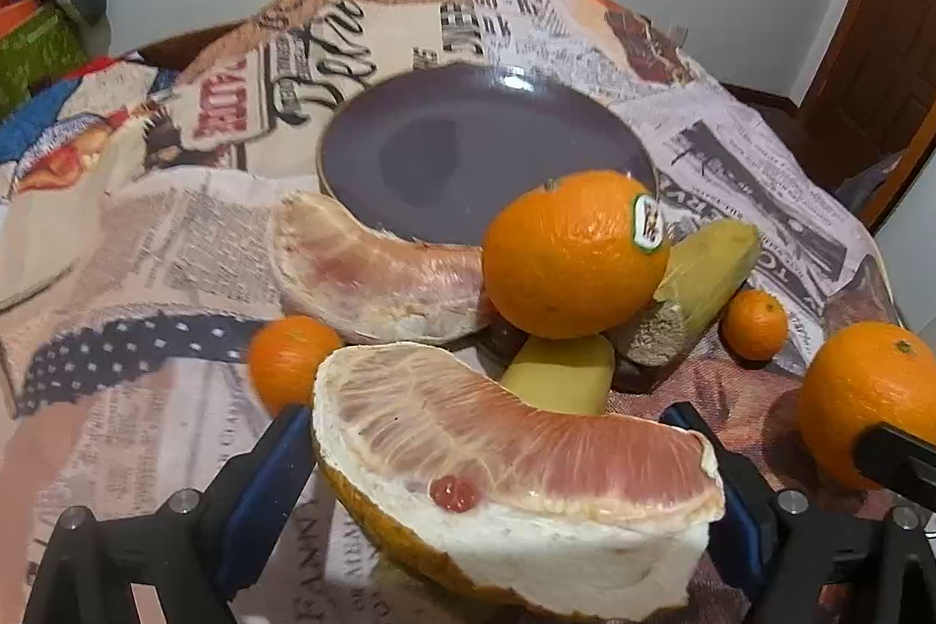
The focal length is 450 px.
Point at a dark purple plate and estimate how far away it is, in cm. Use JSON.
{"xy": [429, 153], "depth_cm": 25.6}
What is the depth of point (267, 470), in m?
0.080
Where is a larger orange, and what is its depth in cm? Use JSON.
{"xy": [572, 259], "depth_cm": 12.3}
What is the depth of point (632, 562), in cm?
6.0
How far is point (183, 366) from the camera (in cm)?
14.2
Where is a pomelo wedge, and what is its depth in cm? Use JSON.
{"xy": [584, 517], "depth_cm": 6.6}
